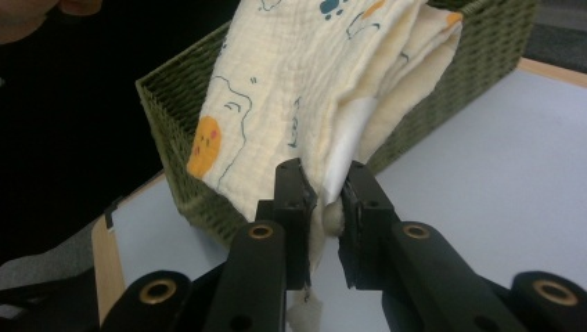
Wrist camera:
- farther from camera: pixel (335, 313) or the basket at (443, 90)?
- The basket at (443, 90)
